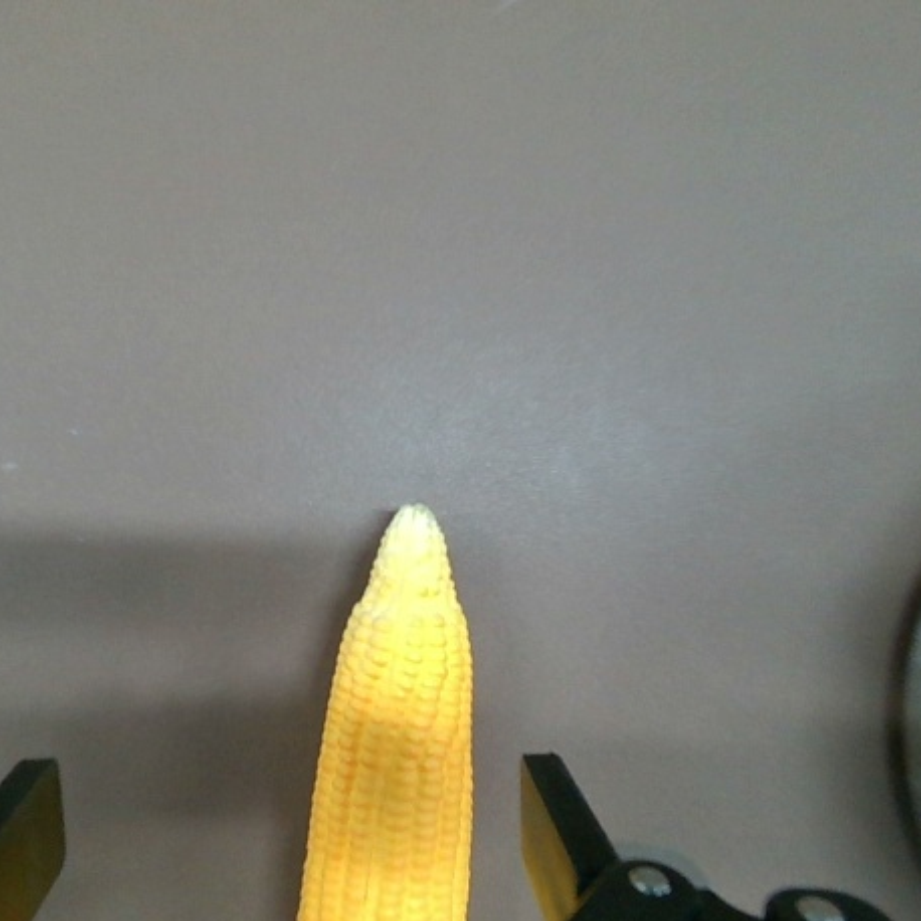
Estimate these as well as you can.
> Should the hand be moved left or right to match up with the corn near [387, 863]?
right
> how far in front of the tool tip is the corn near [387, 863], along the approach
Use cm.
~3.7 centimeters
> How much do I need to move up or down, in my own frame, to center the gripper on the corn near [387, 863]? Use cm.
4.5 centimeters down
